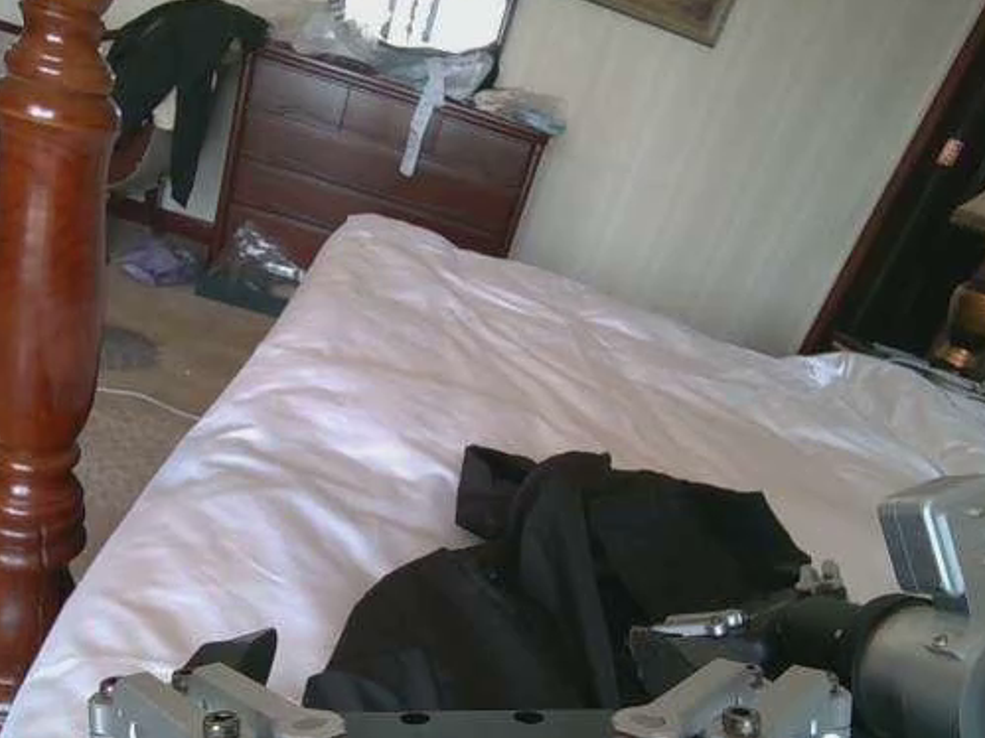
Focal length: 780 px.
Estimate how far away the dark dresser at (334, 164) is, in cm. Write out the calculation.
Real span ~ 113.2 cm
Edges: (232, 143), (523, 204)
Apparent span = sqrt((523 - 232)**2 + (204 - 143)**2) = 297 px
Distance from the camera = focal length * real span / apparent span = 780 * 113.2 / 297 = 297.3 cm
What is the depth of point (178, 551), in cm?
47.8
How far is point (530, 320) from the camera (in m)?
1.297
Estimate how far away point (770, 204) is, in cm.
345.1
